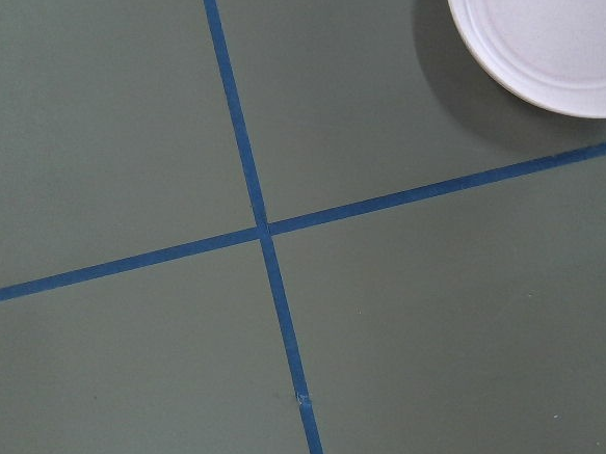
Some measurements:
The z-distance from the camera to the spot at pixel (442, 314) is three hundred seventy-six millimetres.
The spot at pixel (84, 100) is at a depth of three hundred ninety-seven millimetres.
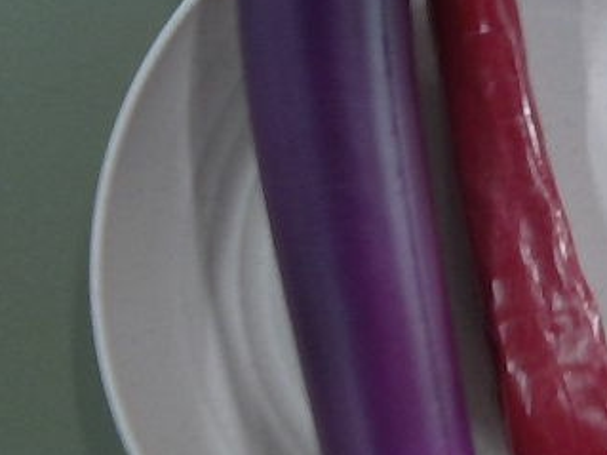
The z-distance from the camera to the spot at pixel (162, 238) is two hundred forty-five millimetres.
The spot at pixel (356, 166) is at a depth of two hundred three millimetres.
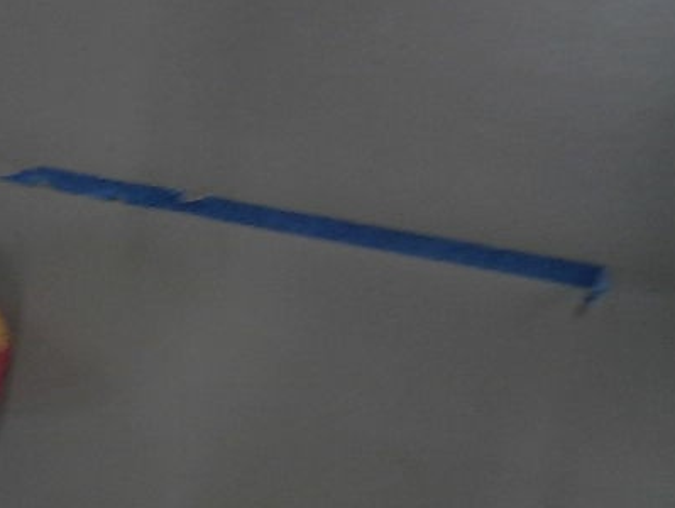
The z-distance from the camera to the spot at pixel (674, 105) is three hundred twenty-two millimetres.
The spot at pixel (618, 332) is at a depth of three hundred fourteen millimetres.
